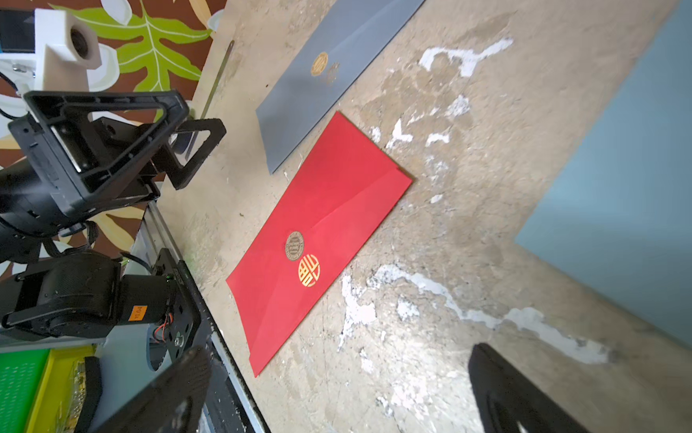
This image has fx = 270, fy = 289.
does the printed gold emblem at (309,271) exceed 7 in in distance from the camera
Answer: yes
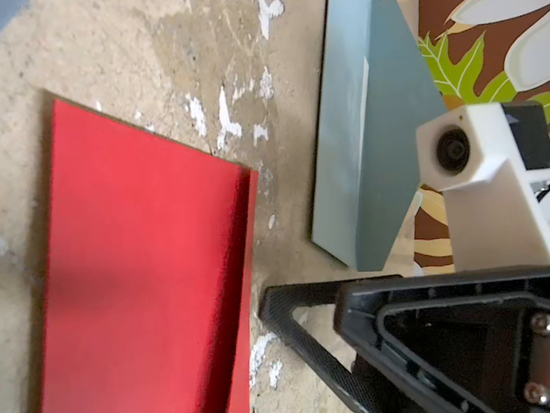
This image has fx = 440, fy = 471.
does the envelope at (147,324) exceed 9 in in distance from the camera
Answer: no
